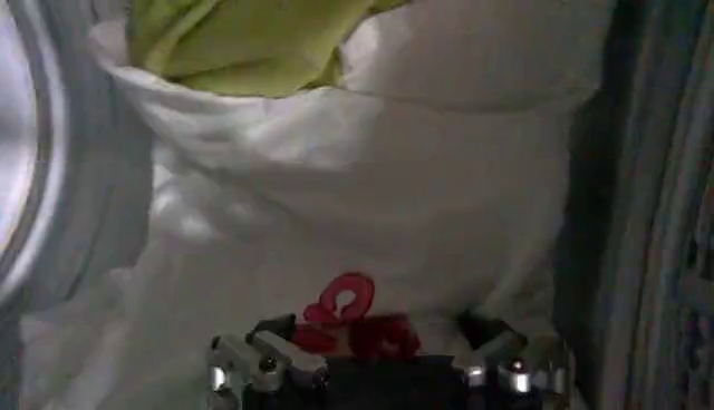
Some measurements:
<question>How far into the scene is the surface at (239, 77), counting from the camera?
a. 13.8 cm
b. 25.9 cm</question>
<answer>b</answer>
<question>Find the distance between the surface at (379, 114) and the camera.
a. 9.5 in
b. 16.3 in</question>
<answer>a</answer>
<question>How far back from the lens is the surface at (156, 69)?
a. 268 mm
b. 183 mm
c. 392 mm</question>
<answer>a</answer>
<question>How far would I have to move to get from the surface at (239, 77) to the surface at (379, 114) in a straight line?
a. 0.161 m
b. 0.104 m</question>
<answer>b</answer>
